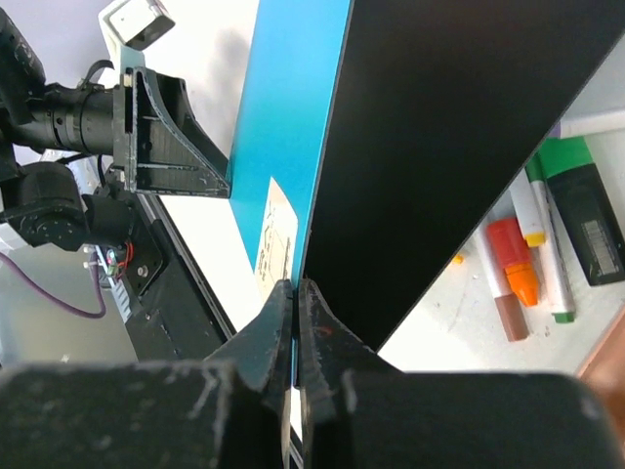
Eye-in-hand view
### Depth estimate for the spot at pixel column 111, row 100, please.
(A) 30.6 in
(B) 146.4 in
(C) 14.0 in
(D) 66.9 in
(C)

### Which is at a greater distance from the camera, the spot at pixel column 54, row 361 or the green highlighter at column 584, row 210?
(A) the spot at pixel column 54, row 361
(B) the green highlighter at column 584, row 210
(A)

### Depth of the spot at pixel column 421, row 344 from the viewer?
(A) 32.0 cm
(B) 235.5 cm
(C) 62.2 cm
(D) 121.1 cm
(A)

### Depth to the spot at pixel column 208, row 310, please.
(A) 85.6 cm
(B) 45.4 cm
(B)

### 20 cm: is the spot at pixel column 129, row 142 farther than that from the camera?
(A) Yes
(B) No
(A)

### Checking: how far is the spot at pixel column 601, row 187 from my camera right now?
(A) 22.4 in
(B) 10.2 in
(B)

